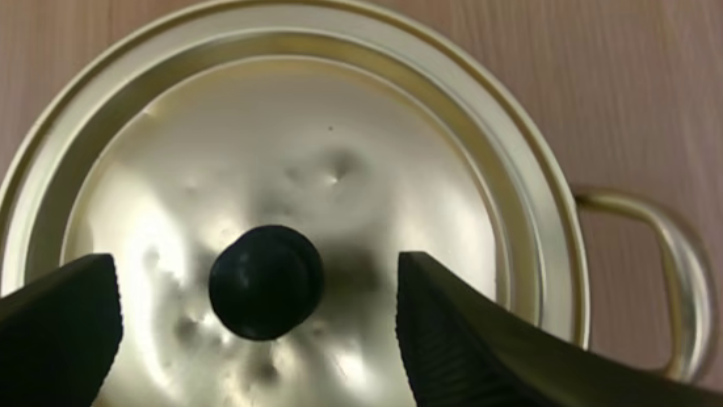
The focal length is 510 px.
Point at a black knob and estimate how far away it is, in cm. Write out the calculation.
Pixel: (267, 278)
Endpoints: (221, 321), (312, 244)
Apparent size = √((312 - 221)² + (321 - 244)²) = 119 px
Physical size ≈ 3.1 cm
Depth = focal length × physical size / apparent size = 510 × 3.1 / 119 = 13.3 cm
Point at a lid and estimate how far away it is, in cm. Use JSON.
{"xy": [322, 117], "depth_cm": 15.7}
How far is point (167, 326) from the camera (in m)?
0.149
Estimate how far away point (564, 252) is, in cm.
13.8
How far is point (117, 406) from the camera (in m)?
0.148
